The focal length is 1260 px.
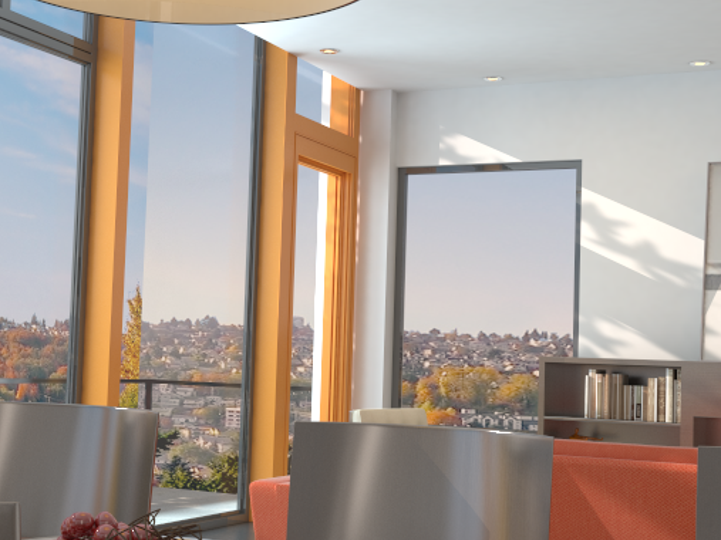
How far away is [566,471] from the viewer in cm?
409

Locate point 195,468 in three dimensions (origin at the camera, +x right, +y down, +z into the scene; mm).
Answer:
(-1019, 1227, 7735)

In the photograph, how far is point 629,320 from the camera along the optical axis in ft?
29.2

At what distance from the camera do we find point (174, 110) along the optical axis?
24.6 feet

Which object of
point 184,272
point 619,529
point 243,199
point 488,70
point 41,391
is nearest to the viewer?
point 619,529

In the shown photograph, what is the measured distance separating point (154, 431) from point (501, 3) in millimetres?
5339

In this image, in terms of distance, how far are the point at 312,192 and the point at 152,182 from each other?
6.53 feet

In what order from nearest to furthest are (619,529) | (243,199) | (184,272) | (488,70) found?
(619,529)
(184,272)
(243,199)
(488,70)

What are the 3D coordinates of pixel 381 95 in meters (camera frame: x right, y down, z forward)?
(0.16, -1.32, 9.62)

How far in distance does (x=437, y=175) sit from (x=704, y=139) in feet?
6.35

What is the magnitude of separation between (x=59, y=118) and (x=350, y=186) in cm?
339

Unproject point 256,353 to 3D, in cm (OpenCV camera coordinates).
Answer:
(-69, 56, 839)

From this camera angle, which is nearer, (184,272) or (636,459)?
(636,459)

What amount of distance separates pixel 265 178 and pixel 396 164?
1.52 meters

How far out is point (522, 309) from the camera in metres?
9.27

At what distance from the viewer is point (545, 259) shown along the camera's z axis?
364 inches

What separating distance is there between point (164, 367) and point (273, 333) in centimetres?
113

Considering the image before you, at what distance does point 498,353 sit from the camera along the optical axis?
9318mm

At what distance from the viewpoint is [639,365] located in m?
8.69

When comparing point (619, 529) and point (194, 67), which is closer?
point (619, 529)

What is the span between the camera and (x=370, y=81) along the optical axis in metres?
9.34

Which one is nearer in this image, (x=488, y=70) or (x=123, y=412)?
(x=123, y=412)

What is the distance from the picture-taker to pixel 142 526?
1680mm
